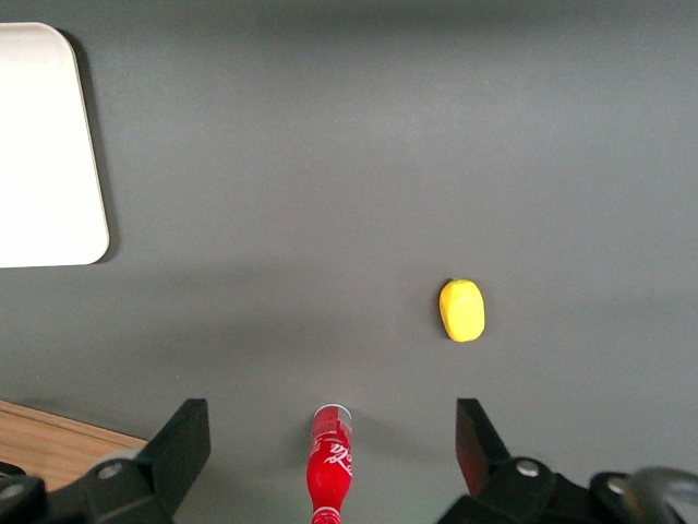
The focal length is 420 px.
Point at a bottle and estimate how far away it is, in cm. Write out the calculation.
Pixel: (328, 475)
Edge pixels: (308, 463), (351, 463)
Size in pixels = 351 - 308 = 43 px
True size ≈ 5.1 cm
Distance = focal length * true size / size in pixels = 420 * 5.1 / 43 = 49.8 cm
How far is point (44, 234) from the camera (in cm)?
50.9
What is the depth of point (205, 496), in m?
0.609
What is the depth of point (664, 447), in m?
0.617
